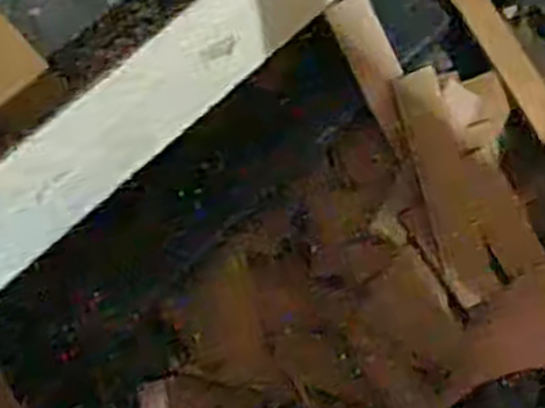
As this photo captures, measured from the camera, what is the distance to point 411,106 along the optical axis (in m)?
0.847

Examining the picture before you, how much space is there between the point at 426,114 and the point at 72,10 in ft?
1.234

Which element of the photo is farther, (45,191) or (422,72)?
(422,72)

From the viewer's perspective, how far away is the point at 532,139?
856 mm

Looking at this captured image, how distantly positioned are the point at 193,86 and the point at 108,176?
0.242 feet

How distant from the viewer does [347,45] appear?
835mm

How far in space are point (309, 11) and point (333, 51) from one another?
0.230 meters

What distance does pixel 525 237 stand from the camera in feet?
2.821

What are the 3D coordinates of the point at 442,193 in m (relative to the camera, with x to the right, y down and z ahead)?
(0.156, -0.009, 0.855)

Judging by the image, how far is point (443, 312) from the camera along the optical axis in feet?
2.825

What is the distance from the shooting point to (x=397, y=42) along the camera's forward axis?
33.97 inches

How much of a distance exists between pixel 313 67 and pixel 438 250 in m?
0.204

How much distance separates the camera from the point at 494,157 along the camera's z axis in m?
0.856

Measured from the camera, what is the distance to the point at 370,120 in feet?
2.787

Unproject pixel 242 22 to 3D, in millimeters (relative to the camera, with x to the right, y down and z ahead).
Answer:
(-18, -109, 562)

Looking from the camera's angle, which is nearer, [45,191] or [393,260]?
[45,191]

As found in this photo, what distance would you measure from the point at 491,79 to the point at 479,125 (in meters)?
0.045

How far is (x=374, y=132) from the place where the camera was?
85.1 centimetres

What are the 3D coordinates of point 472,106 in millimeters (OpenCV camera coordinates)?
(185, -90, 852)
